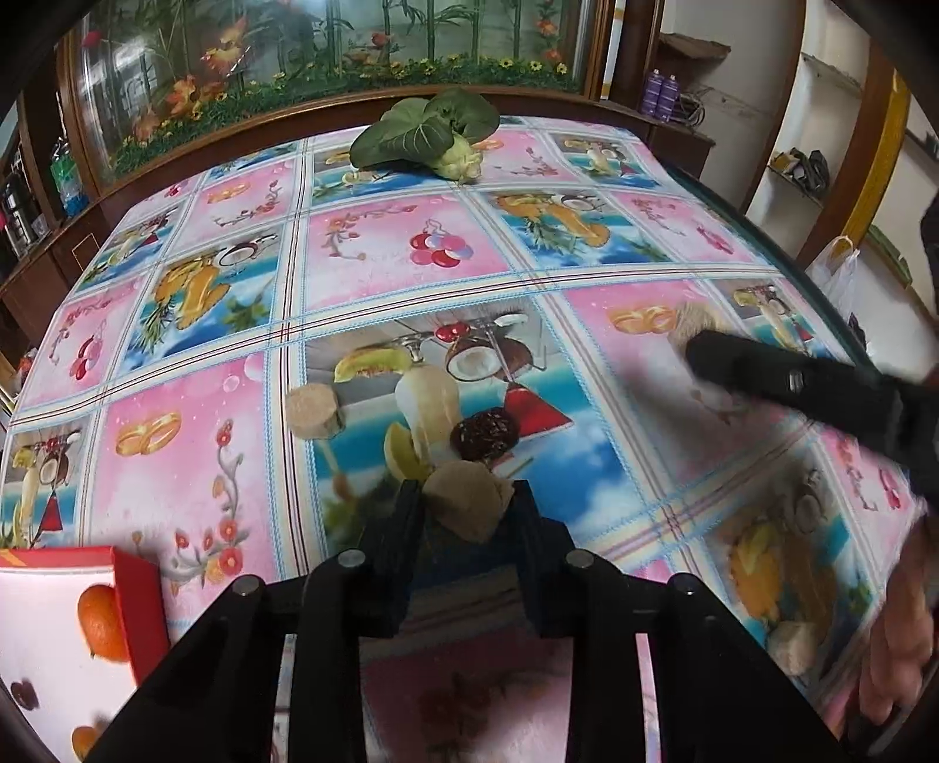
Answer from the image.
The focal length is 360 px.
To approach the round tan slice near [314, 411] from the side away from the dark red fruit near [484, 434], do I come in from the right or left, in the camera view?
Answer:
Left
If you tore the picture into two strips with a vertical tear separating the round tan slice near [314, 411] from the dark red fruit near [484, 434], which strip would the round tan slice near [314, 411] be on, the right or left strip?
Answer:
Left
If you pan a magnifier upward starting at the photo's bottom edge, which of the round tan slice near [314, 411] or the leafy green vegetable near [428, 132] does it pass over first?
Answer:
The round tan slice
